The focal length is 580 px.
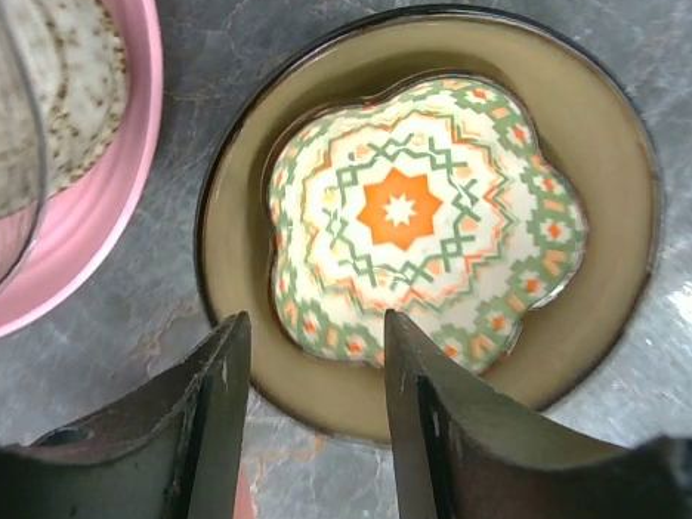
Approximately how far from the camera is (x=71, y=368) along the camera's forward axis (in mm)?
234

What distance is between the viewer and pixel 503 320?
186mm

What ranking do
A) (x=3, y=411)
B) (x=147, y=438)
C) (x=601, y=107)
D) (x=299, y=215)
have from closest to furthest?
(x=147, y=438) < (x=601, y=107) < (x=299, y=215) < (x=3, y=411)

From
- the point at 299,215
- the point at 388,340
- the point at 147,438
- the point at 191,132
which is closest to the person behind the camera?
the point at 147,438

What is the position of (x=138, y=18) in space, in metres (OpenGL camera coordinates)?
(-0.062, 0.072, -0.168)

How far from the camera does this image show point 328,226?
176 millimetres

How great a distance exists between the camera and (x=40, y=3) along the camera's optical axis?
0.579 feet

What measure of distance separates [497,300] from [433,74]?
0.073m

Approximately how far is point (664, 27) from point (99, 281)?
23.0 centimetres

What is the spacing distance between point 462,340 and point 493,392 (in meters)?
0.095

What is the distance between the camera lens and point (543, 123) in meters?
0.166

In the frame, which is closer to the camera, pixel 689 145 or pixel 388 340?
pixel 388 340

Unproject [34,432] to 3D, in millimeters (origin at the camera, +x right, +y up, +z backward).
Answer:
(-133, -74, -243)

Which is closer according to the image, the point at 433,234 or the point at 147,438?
the point at 147,438

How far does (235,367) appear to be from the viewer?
119 mm

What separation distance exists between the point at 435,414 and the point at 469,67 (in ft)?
0.344

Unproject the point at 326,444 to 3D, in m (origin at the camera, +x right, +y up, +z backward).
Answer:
(-0.009, -0.082, -0.258)

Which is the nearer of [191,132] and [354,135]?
[354,135]

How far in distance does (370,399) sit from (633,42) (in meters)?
0.158

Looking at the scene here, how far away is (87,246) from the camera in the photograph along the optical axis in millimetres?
191

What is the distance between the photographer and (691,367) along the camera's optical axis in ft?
0.855

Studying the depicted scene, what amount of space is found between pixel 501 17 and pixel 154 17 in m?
0.098

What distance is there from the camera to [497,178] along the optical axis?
0.176m
